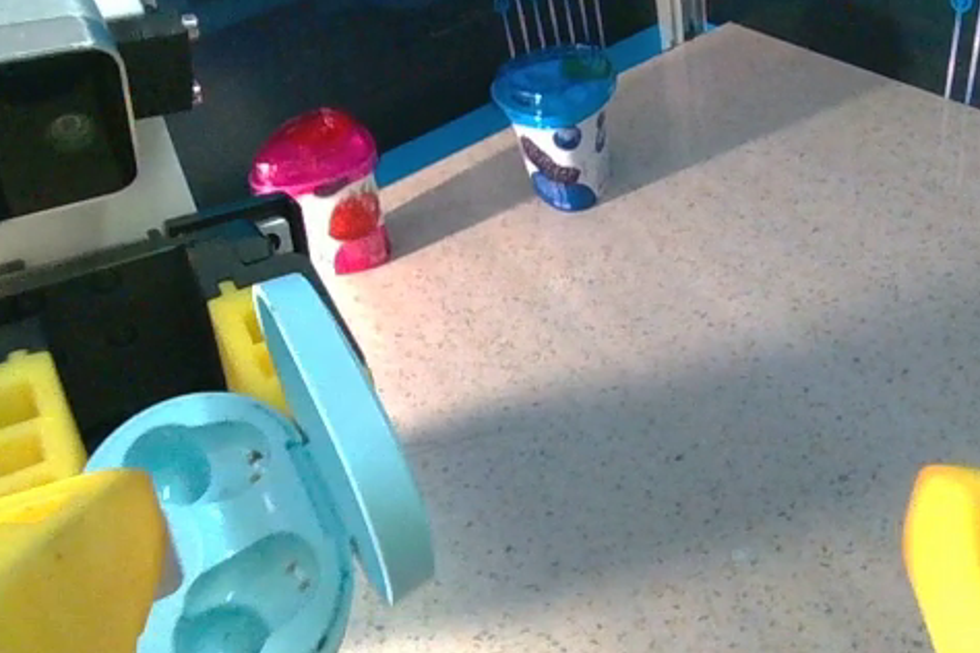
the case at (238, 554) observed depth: 13 centimetres
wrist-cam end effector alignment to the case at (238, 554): left by 5 centimetres, then down by 4 centimetres
